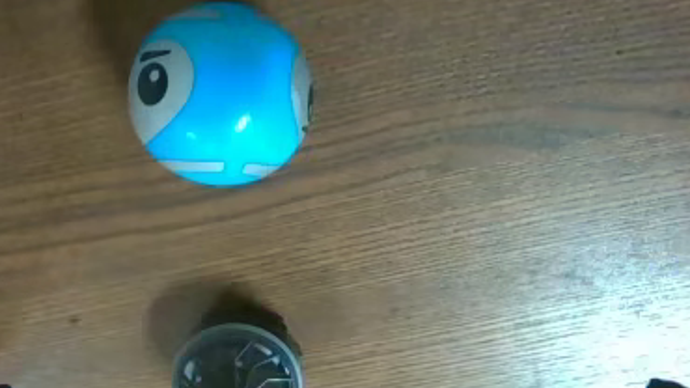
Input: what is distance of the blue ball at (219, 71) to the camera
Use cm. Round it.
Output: 18
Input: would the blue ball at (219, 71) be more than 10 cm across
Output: no
